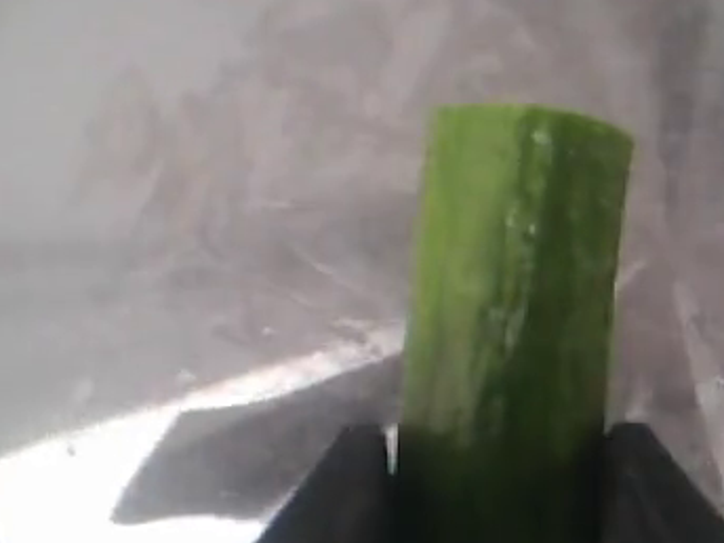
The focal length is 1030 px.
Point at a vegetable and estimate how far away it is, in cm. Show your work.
Location: (510, 358)
Opposite edges: (398, 436), (598, 449)
Size in pixels = √((598 − 398)² + (449 − 436)²) = 200 px
Real size ≈ 2.1 cm
Depth = focal length × real size / size in pixels = 1030 × 2.1 / 200 = 10.8 cm
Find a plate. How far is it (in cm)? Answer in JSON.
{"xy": [129, 83], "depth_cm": 15.6}
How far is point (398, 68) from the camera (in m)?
0.16
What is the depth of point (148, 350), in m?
0.15
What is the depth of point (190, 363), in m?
0.15
